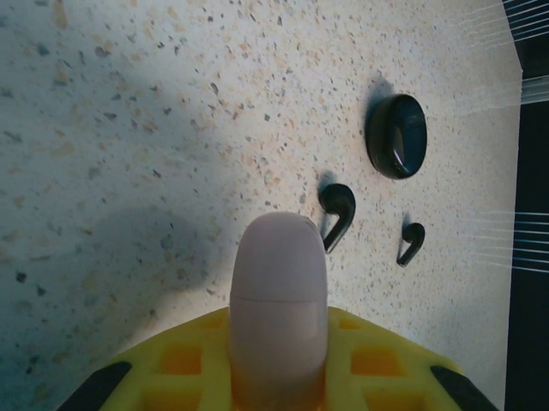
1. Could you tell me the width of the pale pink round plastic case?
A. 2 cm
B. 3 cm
A.
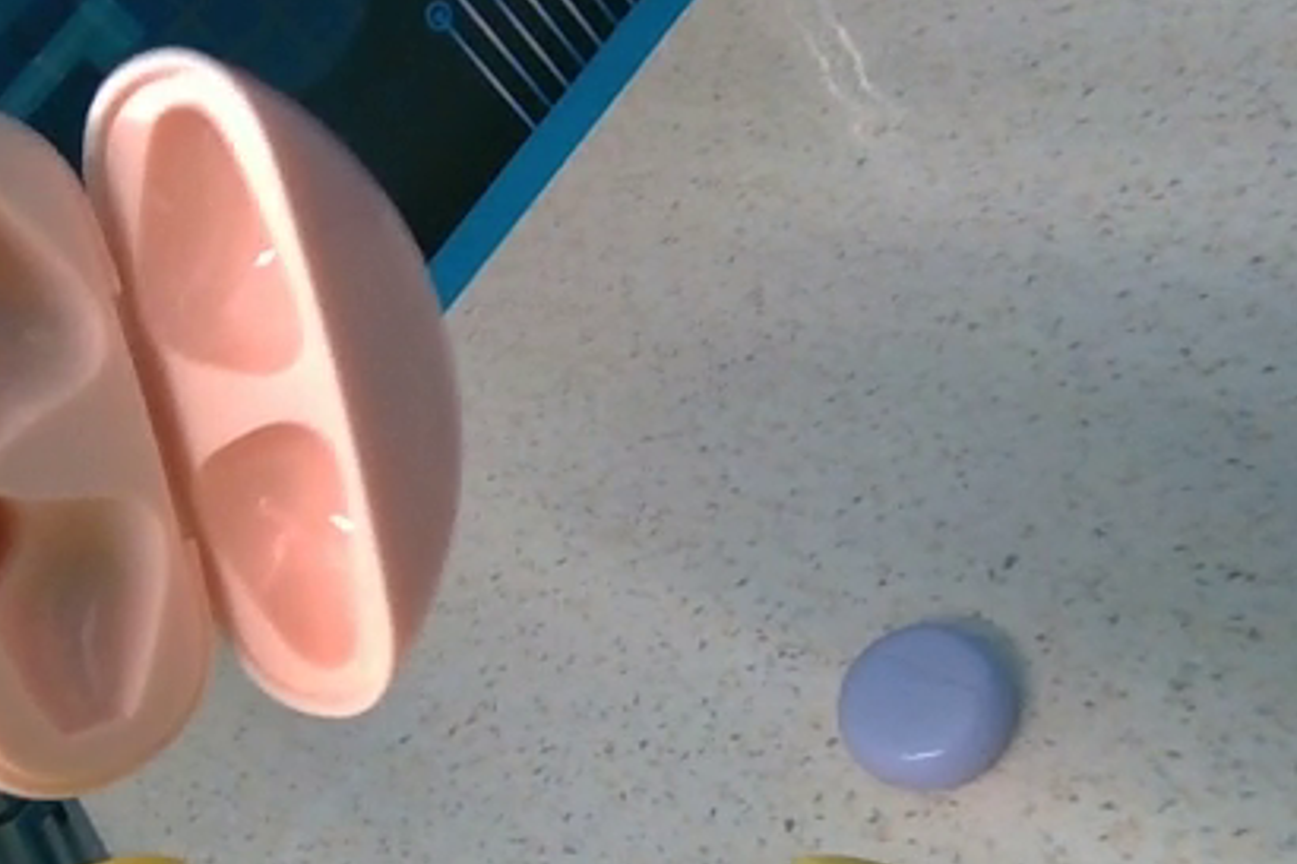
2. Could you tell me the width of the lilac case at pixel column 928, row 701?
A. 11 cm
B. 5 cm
B.
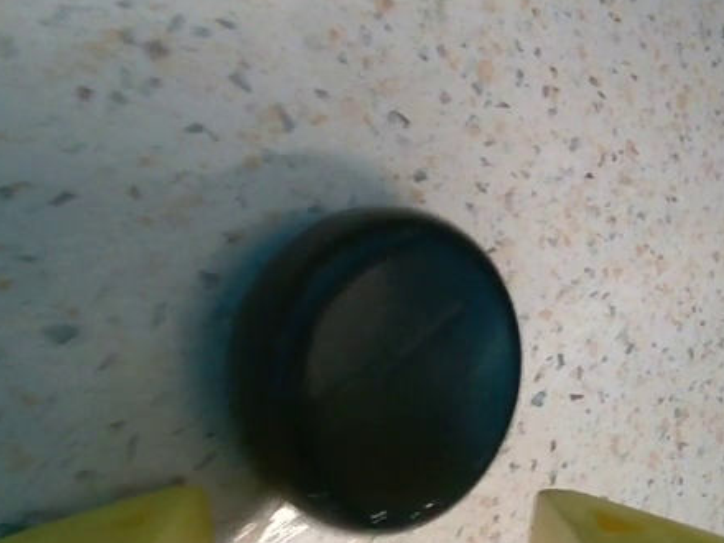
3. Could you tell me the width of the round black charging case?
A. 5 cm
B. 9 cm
A.
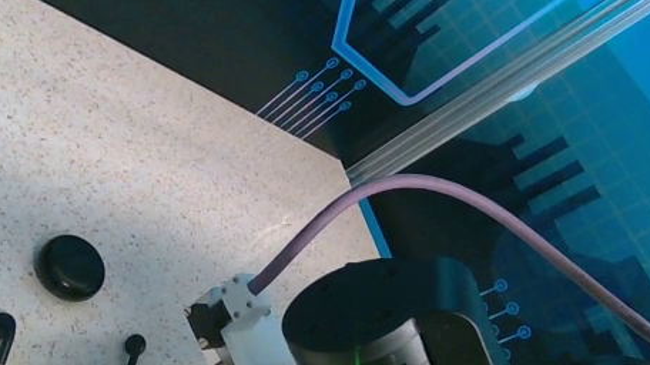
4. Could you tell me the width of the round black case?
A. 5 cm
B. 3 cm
A.
